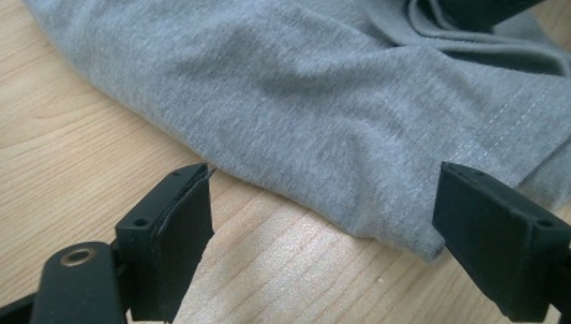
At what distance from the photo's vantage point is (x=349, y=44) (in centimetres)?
13.5

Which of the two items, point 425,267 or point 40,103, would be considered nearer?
point 425,267

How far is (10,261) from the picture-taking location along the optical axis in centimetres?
12.7

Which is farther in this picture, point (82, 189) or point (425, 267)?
point (82, 189)

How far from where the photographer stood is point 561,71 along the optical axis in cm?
11.7

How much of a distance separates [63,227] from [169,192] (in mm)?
87

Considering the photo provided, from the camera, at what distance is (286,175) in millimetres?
124

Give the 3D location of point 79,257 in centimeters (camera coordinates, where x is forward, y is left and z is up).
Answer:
(6.3, 4.1, -1.9)

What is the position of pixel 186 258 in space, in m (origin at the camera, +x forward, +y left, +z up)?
(0.078, 0.024, -0.024)

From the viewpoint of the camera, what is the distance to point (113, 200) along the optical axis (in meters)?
0.14

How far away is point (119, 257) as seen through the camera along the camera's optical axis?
0.07 metres

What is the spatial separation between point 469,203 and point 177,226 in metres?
0.07

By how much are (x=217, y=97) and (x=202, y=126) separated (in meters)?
0.01

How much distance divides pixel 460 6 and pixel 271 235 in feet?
0.44

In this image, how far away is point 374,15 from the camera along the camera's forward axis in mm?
154

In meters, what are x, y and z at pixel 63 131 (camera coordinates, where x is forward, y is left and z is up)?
(0.158, 0.110, 0.015)

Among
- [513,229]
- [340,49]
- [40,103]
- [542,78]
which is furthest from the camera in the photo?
[40,103]

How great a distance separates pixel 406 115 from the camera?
123 mm

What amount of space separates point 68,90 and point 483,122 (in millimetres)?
197

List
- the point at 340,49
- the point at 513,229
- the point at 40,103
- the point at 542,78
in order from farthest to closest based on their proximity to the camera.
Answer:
the point at 40,103 → the point at 340,49 → the point at 542,78 → the point at 513,229

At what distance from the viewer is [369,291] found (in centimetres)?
11.2

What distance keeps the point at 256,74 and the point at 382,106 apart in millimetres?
52

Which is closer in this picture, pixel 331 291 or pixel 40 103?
pixel 331 291
